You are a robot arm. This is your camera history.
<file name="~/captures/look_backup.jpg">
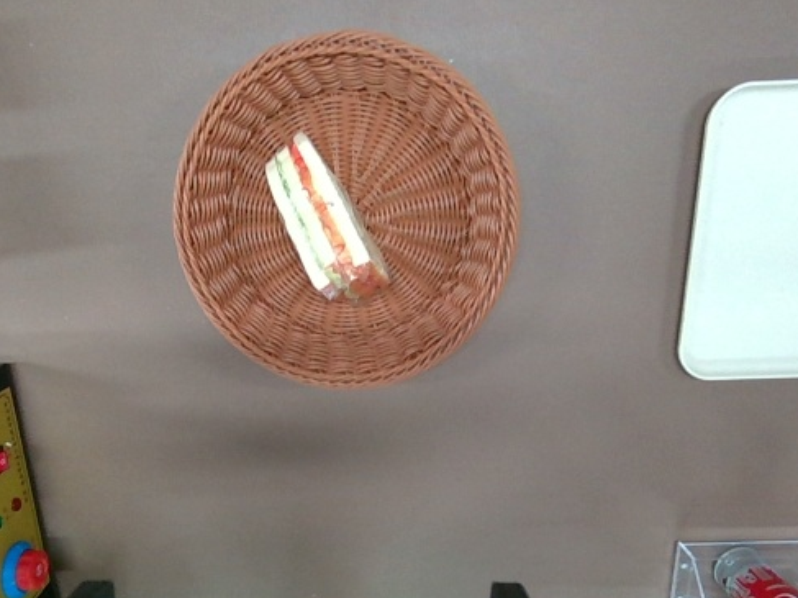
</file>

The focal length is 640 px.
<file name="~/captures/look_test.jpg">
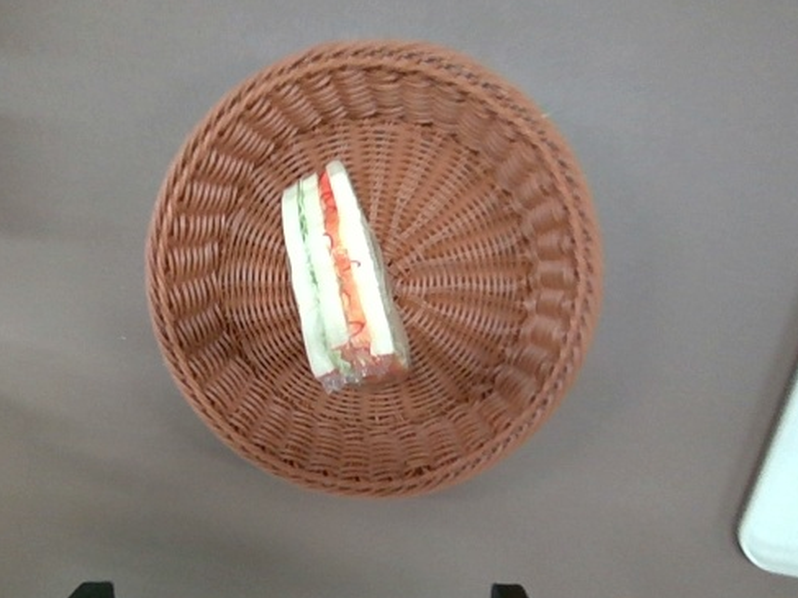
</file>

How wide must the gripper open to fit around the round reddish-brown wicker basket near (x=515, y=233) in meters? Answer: 0.292 metres
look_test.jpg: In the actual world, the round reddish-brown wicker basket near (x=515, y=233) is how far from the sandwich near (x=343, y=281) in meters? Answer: 0.144 metres
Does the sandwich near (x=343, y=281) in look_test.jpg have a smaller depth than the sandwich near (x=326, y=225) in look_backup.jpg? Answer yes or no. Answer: Yes
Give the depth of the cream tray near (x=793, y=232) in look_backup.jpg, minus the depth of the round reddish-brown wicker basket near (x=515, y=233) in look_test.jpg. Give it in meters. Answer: 0.139 metres
